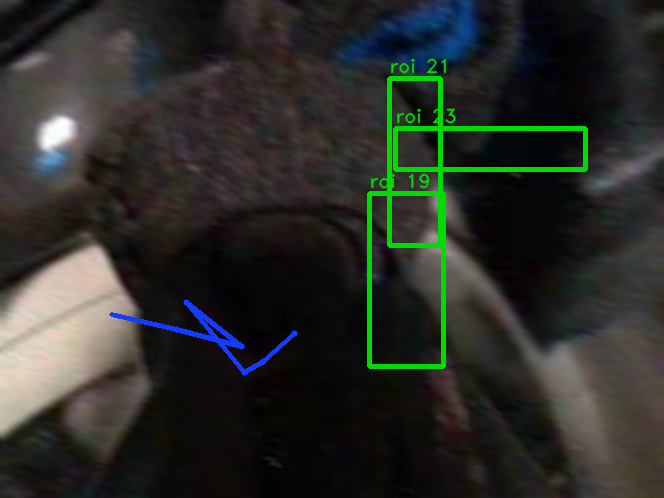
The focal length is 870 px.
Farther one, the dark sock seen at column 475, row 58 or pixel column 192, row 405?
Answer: The more distant is the dark sock seen at column 475, row 58.
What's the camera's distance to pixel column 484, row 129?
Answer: Around 11.7 cm.
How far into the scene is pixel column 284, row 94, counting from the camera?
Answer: The camera is 10.0 cm from pixel column 284, row 94.
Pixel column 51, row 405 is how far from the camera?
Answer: It's roughly 51.5 cm from the lens.
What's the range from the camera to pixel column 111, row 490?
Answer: I'd estimate 6.8 cm.
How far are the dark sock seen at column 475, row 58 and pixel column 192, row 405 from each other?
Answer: About 6.1 cm, straight-line.
